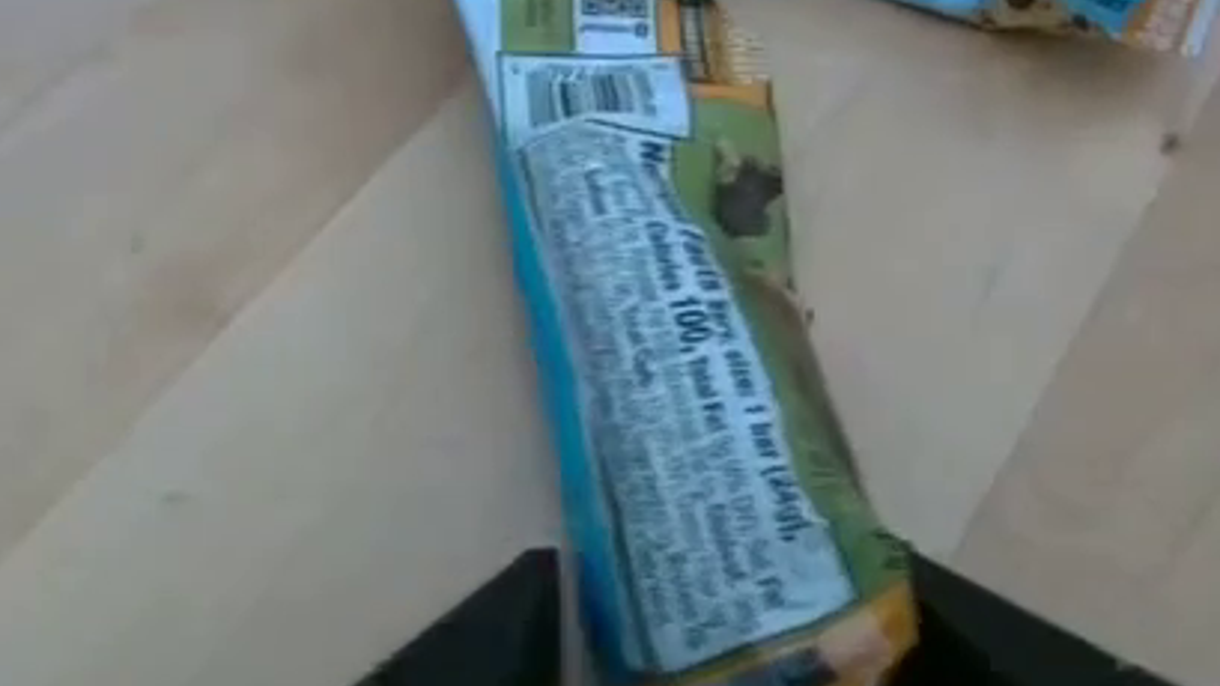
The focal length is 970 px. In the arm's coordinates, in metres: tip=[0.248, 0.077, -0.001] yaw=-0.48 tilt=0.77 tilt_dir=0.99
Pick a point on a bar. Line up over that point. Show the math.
Bar: pixel (666, 335)
Going straight down, the gripper lands at: (706, 575)
Error right in the picture ≈ -0.006 m
Error up in the picture ≈ 0.020 m
Picture right, in the arm's axes = (cos(yaw), sin(yaw)) = (cos(-0.48), sin(-0.48)) = (0.887, -0.462)
Picture up, in the arm's axes = (-sin(yaw), cos(yaw)) = (0.462, 0.887)
Move = error right * picture right + error up * picture up = -0.006 * (0.887, -0.462) + 0.020 * (0.462, 0.887) = (0.004, 0.021) m
Target = tip + move = (0.248, 0.077) + (0.004, 0.021) = (0.252, 0.098) m
Length of the move = sqrt(0.004^2 + 0.021^2) = 0.021 m
Lined up already (within 0.02 m)? 0.021 >= 0.02, so no
